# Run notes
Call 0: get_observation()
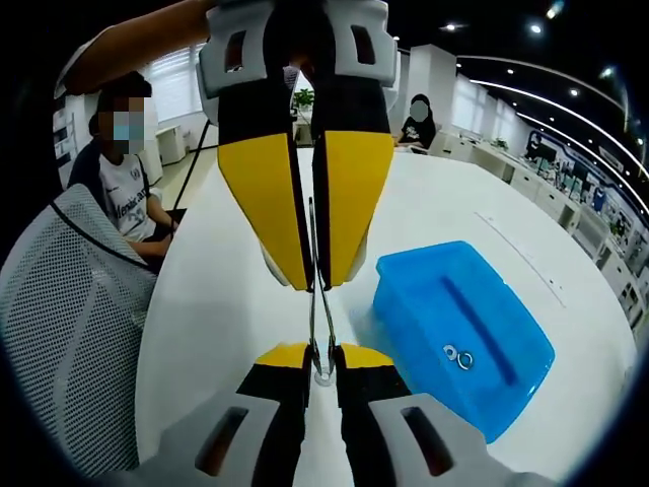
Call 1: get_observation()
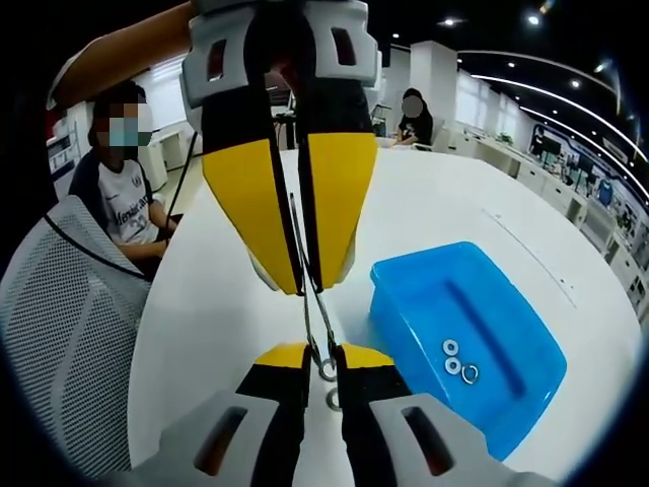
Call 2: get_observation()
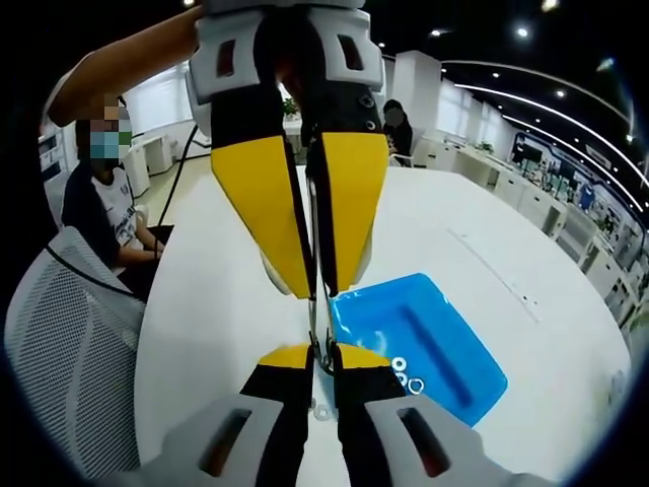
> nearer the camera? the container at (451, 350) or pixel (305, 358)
pixel (305, 358)
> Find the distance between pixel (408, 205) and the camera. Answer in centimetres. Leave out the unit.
50.1
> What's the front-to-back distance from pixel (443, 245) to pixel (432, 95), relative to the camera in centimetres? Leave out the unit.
277.0
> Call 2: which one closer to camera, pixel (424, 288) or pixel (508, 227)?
pixel (424, 288)
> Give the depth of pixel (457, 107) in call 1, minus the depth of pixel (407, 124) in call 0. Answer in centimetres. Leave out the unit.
128.4
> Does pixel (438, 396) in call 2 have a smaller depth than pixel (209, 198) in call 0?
yes
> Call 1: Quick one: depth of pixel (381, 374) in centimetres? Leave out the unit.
7.2
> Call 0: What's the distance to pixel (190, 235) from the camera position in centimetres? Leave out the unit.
26.2
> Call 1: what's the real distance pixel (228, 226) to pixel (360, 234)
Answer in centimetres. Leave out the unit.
18.4
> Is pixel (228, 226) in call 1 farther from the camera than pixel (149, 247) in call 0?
no
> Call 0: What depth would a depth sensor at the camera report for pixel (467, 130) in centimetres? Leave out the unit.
366.7
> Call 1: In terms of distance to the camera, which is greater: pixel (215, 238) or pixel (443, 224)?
pixel (443, 224)
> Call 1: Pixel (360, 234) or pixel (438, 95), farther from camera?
pixel (438, 95)
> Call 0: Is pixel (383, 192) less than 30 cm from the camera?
no
